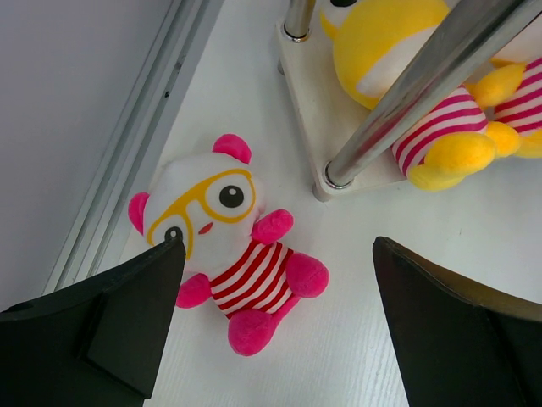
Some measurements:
what depth is the surface at <222, 369> at
Roughly is fine. Use a full sentence. Relative to the camera, the surface at <222, 369> sits at a depth of 0.32 m.
For the surface at <82, 102> and the surface at <521, 50>, whose distance to the camera is larger? Use a full sentence. Looking at the surface at <82, 102> and the surface at <521, 50>, the one further back is the surface at <82, 102>.
Between the surface at <222, 369> and the surface at <521, 50>, how far is it? Roughly is fine. Use a full sentence. Measured in 3D, the distance from the surface at <521, 50> to the surface at <222, 369> is 0.39 m.
Camera distance of the surface at <65, 233>? Roughly is fine. Use a full sentence. Relative to the camera, the surface at <65, 233> sits at a depth of 0.37 m.
From where the camera is, is the surface at <49, 239> the more distant one compared to the surface at <146, 220>? Write 1 for yes and 0 for no. 1
What's the spatial distance between the surface at <65, 233> and the surface at <82, 102>? Roughly is fine. Use a full sentence. Taking depth into account, the surface at <65, 233> and the surface at <82, 102> are 0.15 m apart.
Can you tell how far the surface at <229, 365> is from the camera? Roughly is fine. Use a full sentence. In camera coordinates, the surface at <229, 365> has a depth of 0.32 m.
